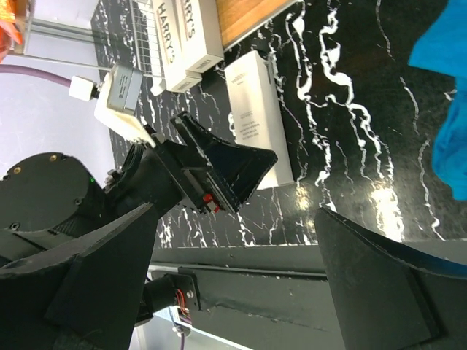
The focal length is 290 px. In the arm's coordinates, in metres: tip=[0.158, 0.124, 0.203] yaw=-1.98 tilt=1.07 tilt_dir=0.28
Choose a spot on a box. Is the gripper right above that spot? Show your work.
Box: pixel (198, 18)
Spot straight below the gripper: (388, 180)
Error right in the picture ≈ -0.233 m
Error up in the picture ≈ 0.206 m
Picture right, in the arm's axes = (cos(yaw), sin(yaw)) = (cos(-1.98), sin(-1.98)) = (-0.398, -0.917)
Picture up, in the arm's axes = (-sin(yaw), cos(yaw)) = (0.917, -0.398)
Move = error right × picture right + error up × picture up = -0.233 × (-0.398, -0.917) + 0.206 × (0.917, -0.398) = (0.282, 0.132) m
New position = tip + move = (0.158, 0.124) + (0.282, 0.132) = (0.440, 0.256) m
Distance to move = √(0.282² + 0.132²) = 0.311 m
Lined up (within 0.02 m)? 0.311 ≥ 0.02, so no
